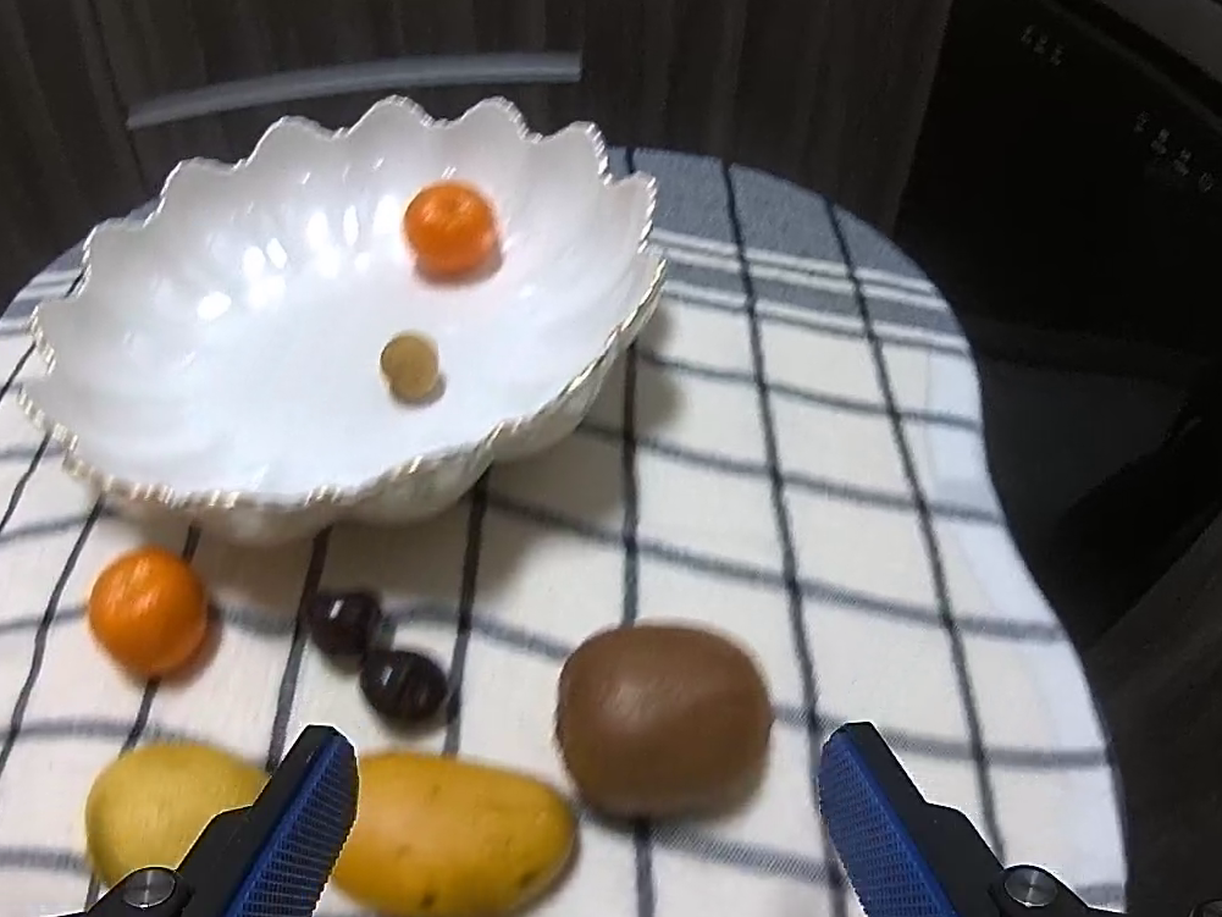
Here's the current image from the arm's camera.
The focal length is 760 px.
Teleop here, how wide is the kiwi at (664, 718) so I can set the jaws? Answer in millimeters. 61
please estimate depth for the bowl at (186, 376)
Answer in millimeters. 326
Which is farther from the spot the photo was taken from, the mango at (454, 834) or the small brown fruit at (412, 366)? small brown fruit
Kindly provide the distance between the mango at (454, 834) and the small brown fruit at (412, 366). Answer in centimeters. 19.5
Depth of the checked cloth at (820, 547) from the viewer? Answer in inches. 11.1
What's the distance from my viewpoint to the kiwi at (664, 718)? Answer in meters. 0.195
